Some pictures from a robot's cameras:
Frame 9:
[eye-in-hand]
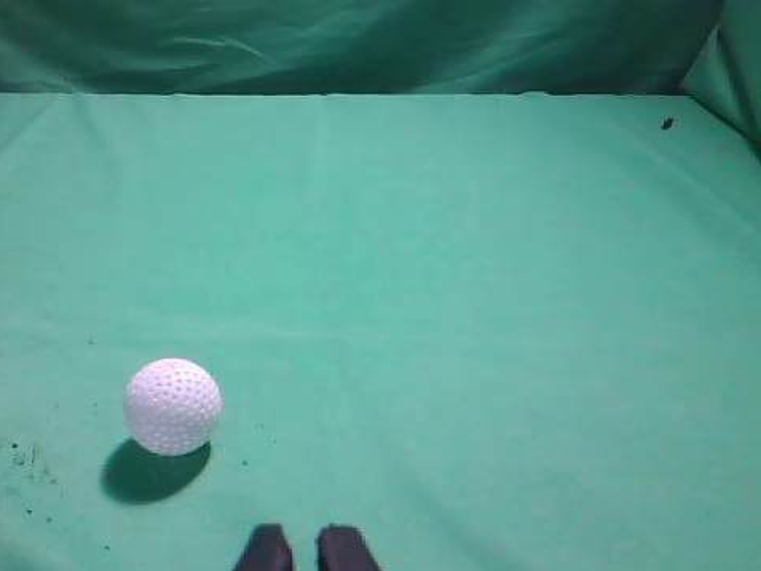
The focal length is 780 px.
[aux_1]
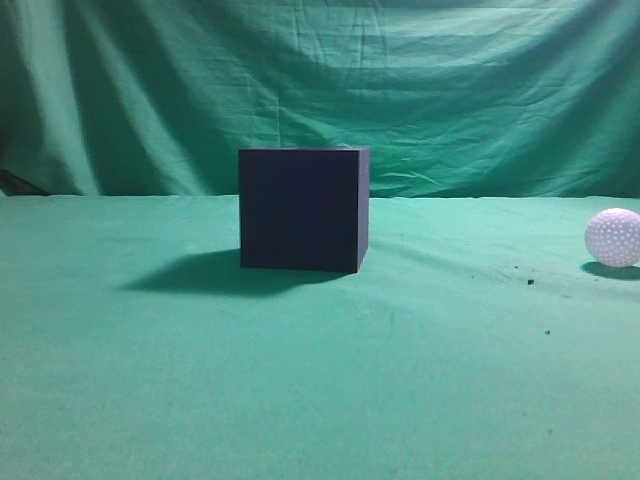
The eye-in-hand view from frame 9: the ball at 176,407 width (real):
3.8 centimeters.
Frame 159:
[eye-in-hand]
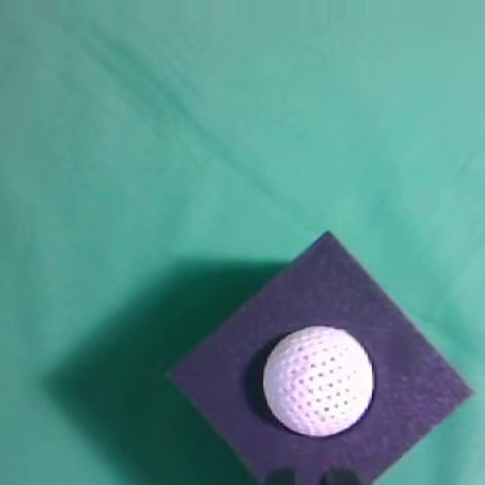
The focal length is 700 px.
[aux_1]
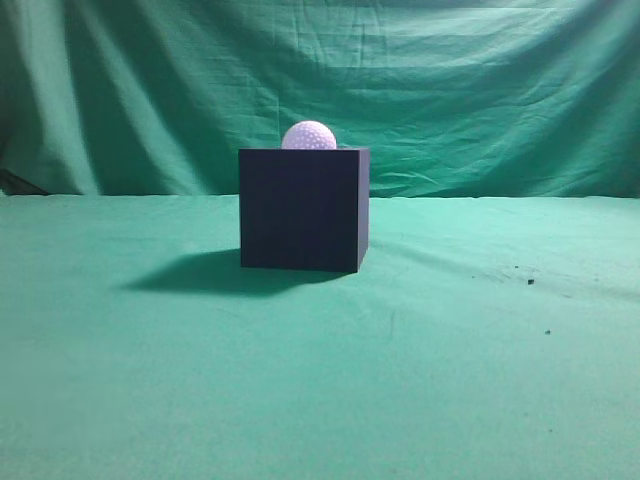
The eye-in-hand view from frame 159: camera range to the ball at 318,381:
25.6 centimeters.
